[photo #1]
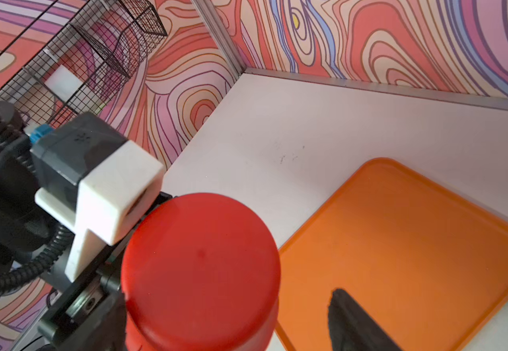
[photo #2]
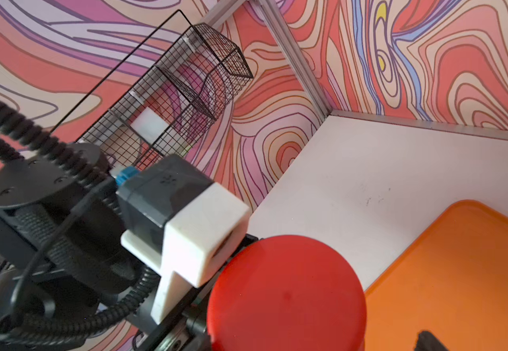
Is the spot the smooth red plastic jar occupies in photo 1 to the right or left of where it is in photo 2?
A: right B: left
B

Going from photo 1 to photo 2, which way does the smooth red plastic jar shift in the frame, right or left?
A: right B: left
A

